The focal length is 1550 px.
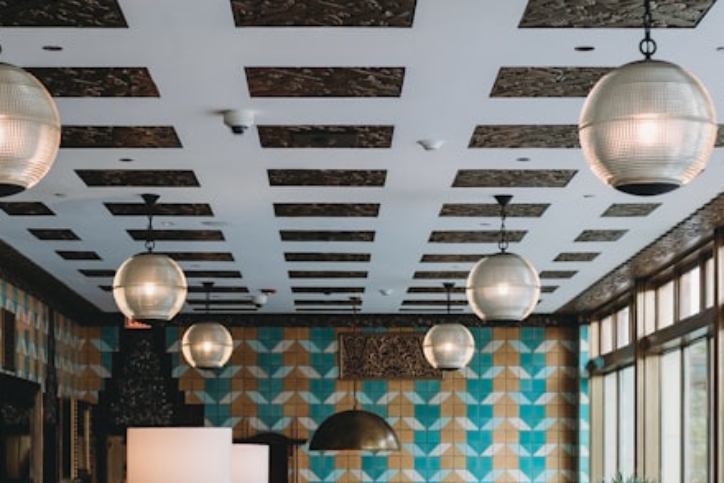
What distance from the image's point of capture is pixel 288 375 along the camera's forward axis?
1965 centimetres

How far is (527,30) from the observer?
691 cm

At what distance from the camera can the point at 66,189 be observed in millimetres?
10624

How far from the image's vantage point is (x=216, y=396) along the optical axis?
19.5 metres

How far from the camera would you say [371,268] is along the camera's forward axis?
15047 millimetres

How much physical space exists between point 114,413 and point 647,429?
22.3 ft

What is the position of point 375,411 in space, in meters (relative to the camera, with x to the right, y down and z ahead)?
(0.18, 2.15, 19.61)

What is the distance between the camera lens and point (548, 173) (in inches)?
405

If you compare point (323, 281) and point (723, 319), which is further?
point (323, 281)

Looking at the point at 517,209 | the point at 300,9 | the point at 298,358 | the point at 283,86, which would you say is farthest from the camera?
the point at 298,358

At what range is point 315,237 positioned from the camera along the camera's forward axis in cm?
1298

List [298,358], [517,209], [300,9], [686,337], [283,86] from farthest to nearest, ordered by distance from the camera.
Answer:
[298,358] → [686,337] → [517,209] → [283,86] → [300,9]

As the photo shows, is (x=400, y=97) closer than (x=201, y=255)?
Yes

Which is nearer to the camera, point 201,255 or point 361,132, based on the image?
point 361,132

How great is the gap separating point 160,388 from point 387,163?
10.1 m

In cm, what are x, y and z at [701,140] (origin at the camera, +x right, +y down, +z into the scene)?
(115, -34, 537)

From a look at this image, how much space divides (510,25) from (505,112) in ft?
5.67

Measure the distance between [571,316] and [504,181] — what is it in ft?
31.2

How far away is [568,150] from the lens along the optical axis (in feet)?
31.3

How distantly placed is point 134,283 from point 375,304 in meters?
8.94

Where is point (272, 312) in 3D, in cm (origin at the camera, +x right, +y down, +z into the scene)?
(-111, 89, 1920)

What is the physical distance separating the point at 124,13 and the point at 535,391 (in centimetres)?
1392

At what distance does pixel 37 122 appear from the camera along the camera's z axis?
5.32m
